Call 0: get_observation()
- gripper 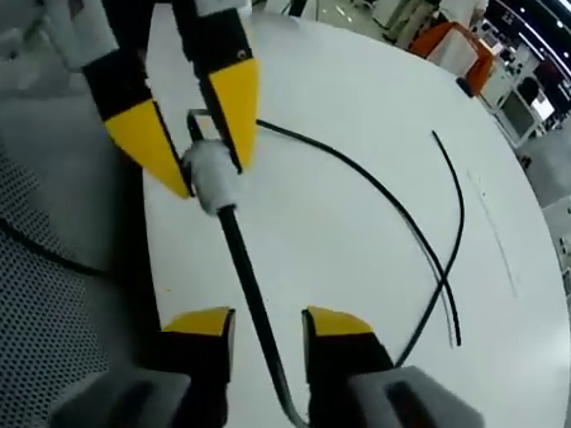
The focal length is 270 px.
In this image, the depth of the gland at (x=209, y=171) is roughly 10 centimetres.
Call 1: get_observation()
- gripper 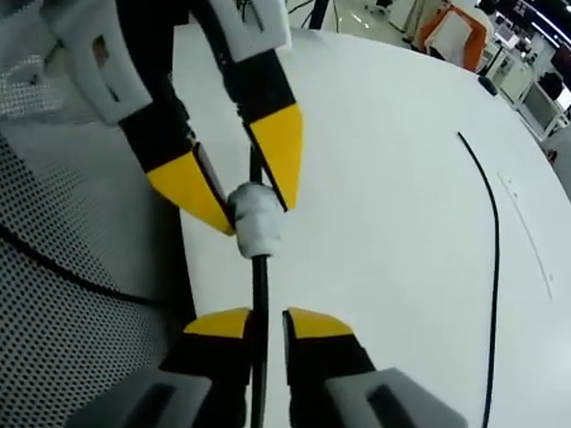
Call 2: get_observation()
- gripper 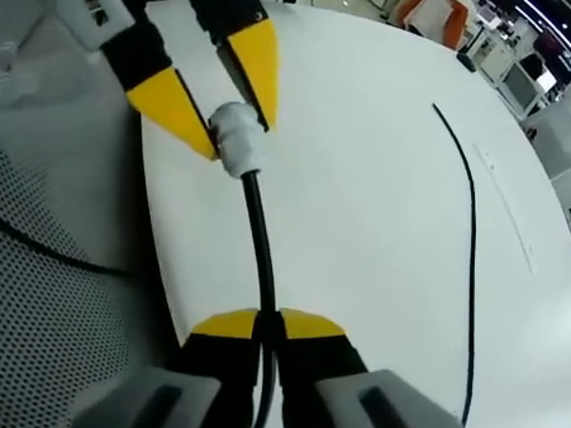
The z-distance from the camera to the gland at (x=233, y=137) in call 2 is 11 centimetres.
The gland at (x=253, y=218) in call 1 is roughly 2 centimetres across.
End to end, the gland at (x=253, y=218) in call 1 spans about 3 centimetres.
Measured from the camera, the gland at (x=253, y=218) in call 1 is 11 centimetres away.
